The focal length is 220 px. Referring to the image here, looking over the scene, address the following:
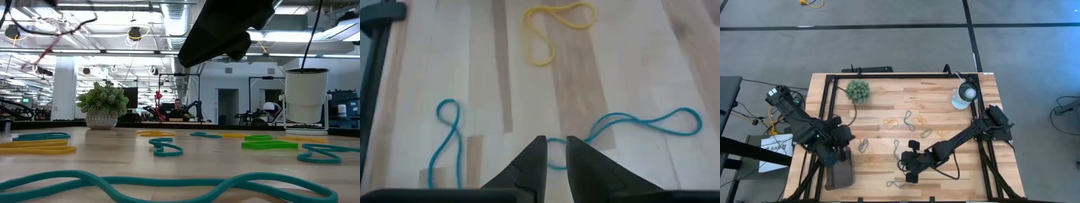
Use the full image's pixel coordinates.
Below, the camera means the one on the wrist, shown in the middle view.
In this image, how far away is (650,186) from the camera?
62 mm

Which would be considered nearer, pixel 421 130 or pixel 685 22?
pixel 421 130

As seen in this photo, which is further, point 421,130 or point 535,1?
point 535,1

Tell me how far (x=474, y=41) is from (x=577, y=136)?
0.505 feet

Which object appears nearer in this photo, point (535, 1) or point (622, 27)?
point (622, 27)

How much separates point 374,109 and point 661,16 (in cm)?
32.1

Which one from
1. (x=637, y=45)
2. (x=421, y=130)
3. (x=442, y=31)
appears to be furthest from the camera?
(x=442, y=31)

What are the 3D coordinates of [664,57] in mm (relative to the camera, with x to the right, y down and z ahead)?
(126, -45, 229)

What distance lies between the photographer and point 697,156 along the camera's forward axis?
18.9 cm

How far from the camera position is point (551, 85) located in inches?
8.79

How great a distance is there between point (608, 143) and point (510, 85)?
0.108m

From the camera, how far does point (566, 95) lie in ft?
0.715

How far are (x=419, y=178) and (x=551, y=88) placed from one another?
14.6 centimetres

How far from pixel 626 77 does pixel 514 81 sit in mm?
111

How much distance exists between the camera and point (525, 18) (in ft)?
0.852

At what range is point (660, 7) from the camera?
0.835 ft

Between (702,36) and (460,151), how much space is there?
0.269 meters

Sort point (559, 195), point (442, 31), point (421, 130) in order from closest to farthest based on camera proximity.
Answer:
point (559, 195) → point (421, 130) → point (442, 31)

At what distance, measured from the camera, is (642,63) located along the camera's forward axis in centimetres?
22.7

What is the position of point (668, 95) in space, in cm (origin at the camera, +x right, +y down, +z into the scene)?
(12.1, -0.5, 21.2)

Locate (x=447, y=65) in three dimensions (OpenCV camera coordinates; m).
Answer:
(-0.100, -0.039, 0.240)

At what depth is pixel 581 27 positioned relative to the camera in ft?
0.818

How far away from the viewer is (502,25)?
0.844 feet
